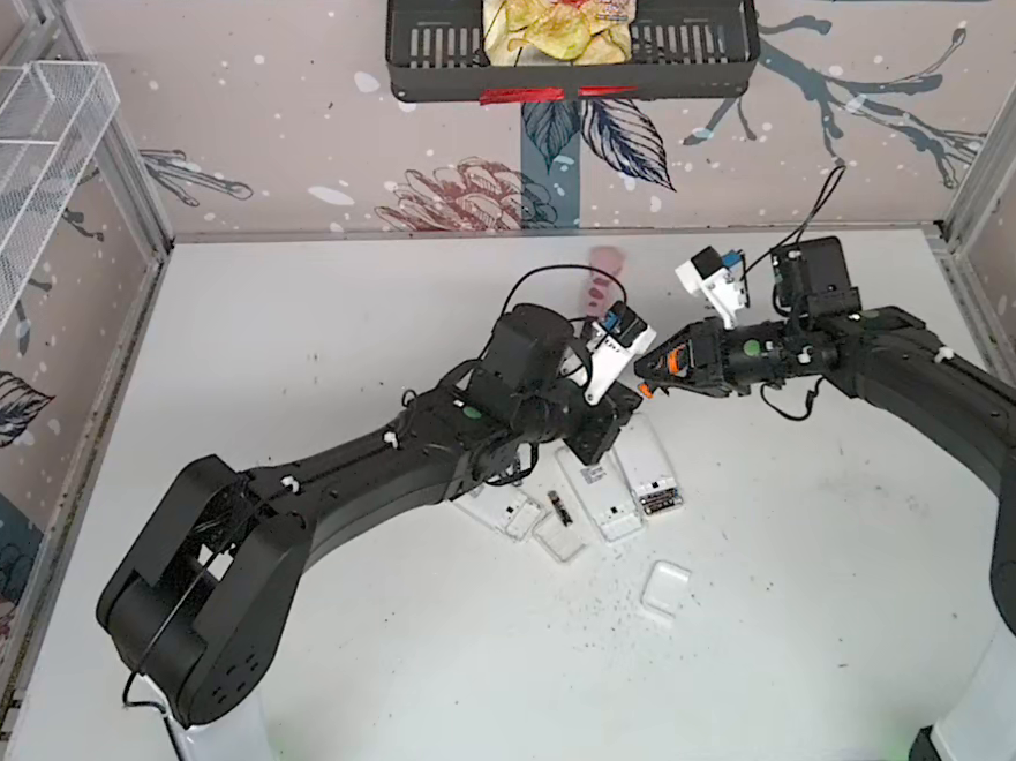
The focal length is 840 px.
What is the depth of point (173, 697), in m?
0.464
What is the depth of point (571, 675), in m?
0.844
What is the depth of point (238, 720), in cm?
56.0
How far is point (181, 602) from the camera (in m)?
0.449
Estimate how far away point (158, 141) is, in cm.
114.5
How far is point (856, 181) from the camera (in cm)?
122.0
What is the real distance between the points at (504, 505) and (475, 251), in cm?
44.5
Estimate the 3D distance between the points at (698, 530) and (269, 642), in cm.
56.5
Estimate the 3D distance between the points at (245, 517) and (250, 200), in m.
0.814
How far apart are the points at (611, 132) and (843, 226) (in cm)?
40.2
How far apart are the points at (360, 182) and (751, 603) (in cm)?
76.0
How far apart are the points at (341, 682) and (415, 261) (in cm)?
61.1
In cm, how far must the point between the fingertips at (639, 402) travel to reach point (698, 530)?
18.3
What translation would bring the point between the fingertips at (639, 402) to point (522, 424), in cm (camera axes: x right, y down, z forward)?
-12.1, 0.3, -13.9
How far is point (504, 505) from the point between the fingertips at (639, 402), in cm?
20.5
